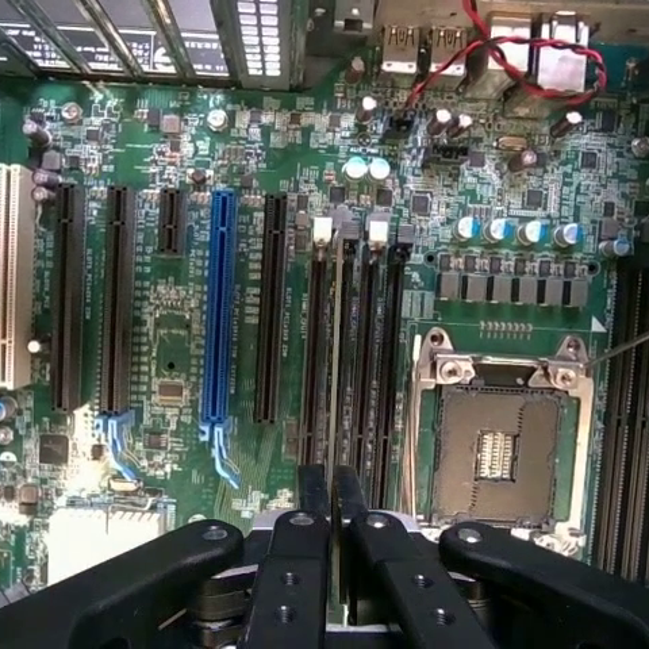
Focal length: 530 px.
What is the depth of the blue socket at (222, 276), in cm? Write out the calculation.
Real size ≈ 9.1 cm
Endpoints: (215, 428), (226, 190)
Size in the image = sqrt((226 - 215)^2 + (428 - 190)^2) = 238 px
Distance = focal length * real size / size in the image = 530 * 9.1 / 238 = 20.3 cm
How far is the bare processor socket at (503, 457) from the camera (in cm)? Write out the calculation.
Real size ≈ 5.0 cm
Endpoints: (435, 453), (555, 461)
Size in the image = sqrt((555 - 435)^2 + (461 - 453)^2) = 120 px
Distance = focal length * real size / size in the image = 530 * 5.0 / 120 = 22.1 cm
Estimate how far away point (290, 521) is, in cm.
11.3
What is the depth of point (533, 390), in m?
0.214
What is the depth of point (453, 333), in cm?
21.5
